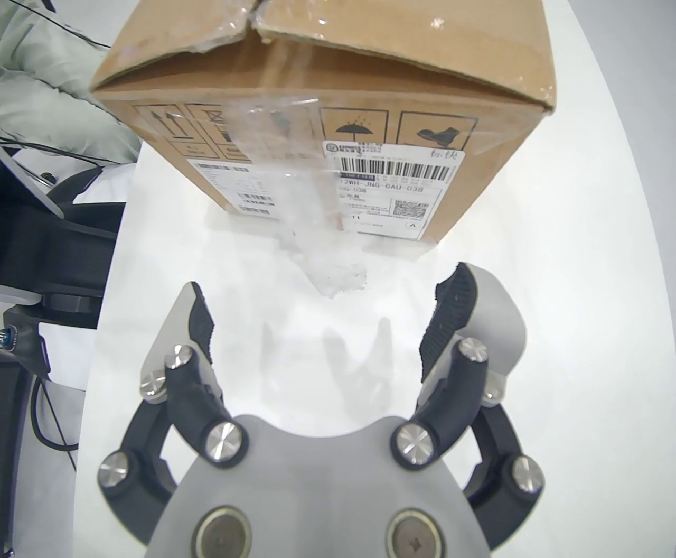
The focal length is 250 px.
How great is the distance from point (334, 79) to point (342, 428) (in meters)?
0.249

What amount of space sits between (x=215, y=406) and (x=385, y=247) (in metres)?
0.209

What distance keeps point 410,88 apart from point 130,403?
1.184 feet

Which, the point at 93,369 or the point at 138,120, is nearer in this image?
the point at 138,120

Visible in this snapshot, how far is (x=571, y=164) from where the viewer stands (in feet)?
0.766

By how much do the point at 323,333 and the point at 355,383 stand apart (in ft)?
0.177

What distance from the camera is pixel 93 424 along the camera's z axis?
26.0 cm

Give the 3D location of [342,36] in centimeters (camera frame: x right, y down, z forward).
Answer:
(0.6, -8.4, 8.3)

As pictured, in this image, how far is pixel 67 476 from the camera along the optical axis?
807 mm

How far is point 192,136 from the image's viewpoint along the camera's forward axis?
14.9 centimetres

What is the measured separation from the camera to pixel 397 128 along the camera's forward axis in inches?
4.43

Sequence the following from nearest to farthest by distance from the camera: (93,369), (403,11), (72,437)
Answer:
(403,11)
(93,369)
(72,437)

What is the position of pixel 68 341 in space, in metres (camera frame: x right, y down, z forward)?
(-0.578, 0.155, 0.535)

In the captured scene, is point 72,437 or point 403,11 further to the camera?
point 72,437

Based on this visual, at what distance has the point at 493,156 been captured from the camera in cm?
11.7

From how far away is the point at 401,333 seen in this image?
8.96 inches

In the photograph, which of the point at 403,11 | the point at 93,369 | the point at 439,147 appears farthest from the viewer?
the point at 93,369

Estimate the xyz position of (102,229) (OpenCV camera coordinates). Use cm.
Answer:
(-55.7, -11.0, 60.6)

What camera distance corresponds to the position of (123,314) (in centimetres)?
28.3

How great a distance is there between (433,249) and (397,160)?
13.0cm

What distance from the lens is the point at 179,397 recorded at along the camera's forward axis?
0.235 feet

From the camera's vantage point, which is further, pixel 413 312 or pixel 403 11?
pixel 413 312

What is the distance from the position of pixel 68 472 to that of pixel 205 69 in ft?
4.536
